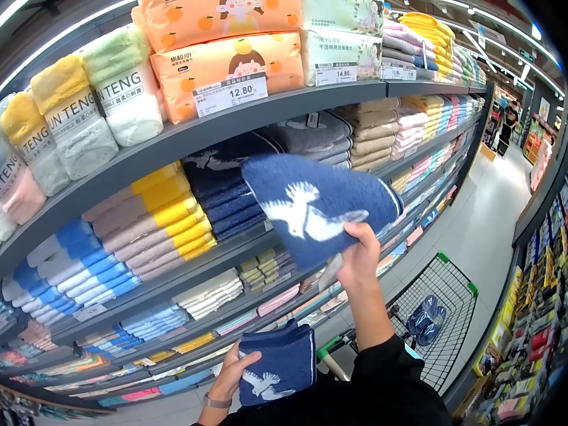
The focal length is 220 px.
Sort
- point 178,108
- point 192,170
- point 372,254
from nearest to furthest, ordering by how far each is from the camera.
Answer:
point 178,108
point 372,254
point 192,170

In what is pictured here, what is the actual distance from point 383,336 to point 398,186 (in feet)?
2.137

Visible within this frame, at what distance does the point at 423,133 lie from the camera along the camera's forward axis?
67.0 centimetres

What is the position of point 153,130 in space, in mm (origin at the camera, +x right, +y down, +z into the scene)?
(-158, -105, 222)

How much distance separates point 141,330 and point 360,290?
0.617 m

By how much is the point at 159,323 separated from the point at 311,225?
0.548 meters

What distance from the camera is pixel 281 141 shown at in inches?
16.73

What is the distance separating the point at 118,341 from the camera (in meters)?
0.449

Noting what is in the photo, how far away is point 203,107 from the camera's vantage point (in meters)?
0.241

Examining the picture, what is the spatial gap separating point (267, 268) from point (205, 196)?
0.313 meters

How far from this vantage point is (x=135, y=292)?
1.240ft

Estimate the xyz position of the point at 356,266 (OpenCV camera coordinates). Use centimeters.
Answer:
(10.6, 7.5, 29.8)

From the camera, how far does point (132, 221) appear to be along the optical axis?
0.991ft

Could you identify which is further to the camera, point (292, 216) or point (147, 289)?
point (147, 289)

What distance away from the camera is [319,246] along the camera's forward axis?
27.5cm

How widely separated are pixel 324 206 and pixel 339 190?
2.9 centimetres

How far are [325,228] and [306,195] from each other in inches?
1.87

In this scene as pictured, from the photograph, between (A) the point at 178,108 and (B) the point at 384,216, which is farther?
(B) the point at 384,216

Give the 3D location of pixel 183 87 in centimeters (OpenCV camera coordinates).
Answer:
(-11.9, -15.7, 21.6)

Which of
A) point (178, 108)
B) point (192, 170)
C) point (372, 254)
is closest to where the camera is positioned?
point (178, 108)

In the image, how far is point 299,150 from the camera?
1.399 ft

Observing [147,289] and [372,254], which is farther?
[147,289]

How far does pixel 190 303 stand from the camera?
529 mm
